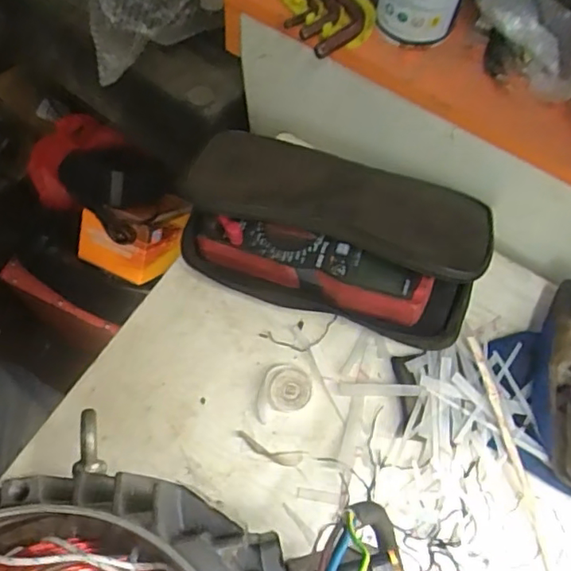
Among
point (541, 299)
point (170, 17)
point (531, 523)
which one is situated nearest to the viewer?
point (531, 523)

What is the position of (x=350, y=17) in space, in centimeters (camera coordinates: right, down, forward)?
(5.0, -20.5, 42.9)

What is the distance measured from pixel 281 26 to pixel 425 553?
406mm

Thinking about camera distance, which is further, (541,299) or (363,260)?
(541,299)

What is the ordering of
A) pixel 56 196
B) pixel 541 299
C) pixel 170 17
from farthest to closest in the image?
pixel 56 196 → pixel 170 17 → pixel 541 299

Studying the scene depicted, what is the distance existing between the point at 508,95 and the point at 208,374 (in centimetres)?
30.9

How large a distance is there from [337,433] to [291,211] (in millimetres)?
174

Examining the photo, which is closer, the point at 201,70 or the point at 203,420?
the point at 203,420

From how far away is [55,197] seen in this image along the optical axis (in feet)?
2.633

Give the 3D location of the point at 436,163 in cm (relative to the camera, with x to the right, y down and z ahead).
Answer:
(12.7, -10.2, 47.1)

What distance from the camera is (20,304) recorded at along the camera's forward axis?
3.892 ft

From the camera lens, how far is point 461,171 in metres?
0.460

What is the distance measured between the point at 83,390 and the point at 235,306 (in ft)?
0.439

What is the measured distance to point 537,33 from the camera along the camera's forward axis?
1.339ft

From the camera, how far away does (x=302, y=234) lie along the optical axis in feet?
1.445

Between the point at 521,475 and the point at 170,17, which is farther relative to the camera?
the point at 170,17

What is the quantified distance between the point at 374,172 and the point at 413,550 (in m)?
0.292

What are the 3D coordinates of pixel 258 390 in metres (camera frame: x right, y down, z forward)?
(-0.021, 0.082, 0.435)

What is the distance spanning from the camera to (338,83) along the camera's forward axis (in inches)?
18.14

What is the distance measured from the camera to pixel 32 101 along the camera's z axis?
0.948 meters

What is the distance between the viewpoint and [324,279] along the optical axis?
0.428 metres

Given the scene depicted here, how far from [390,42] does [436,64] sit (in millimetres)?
39

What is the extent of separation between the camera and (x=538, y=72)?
0.417m
